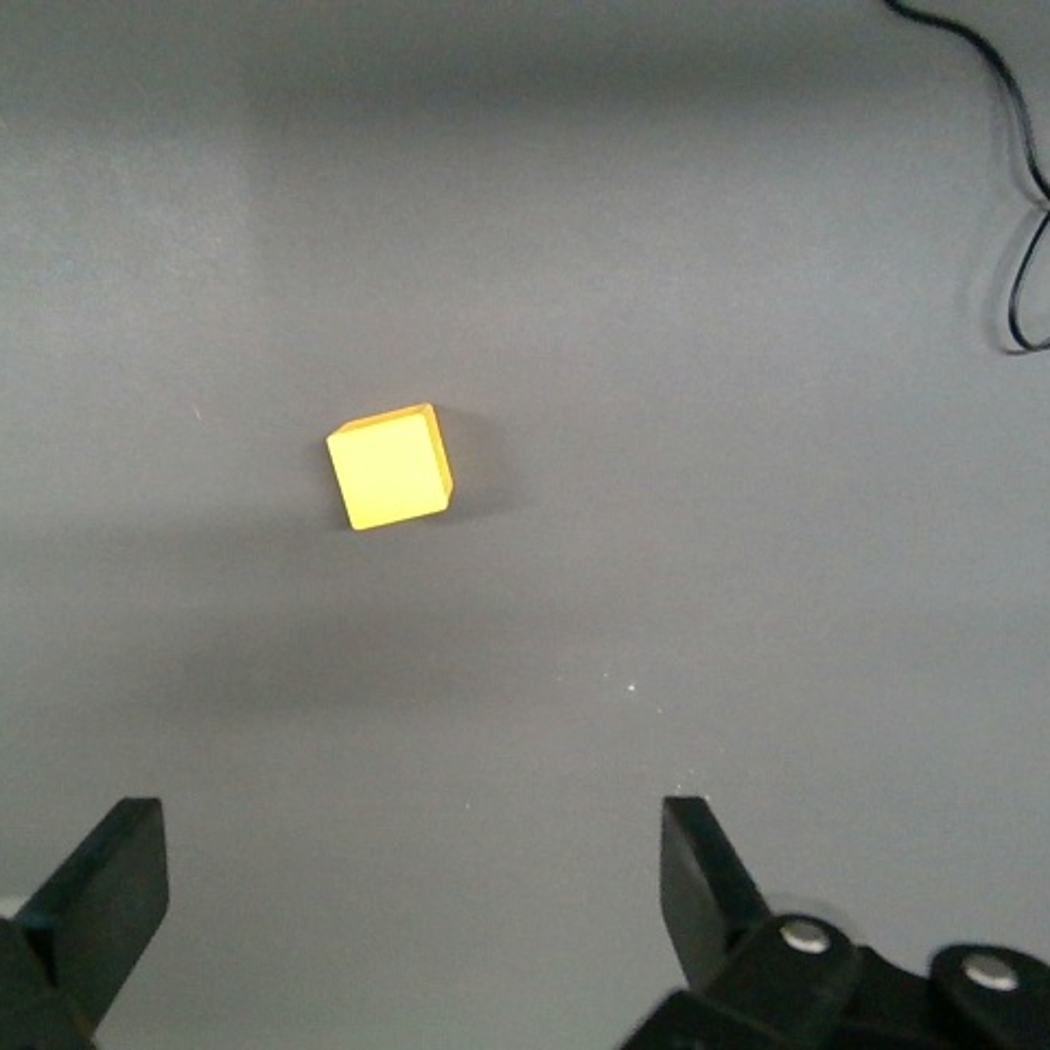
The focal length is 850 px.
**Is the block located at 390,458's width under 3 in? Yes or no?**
Yes

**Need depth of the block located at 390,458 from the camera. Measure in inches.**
~16.4 in

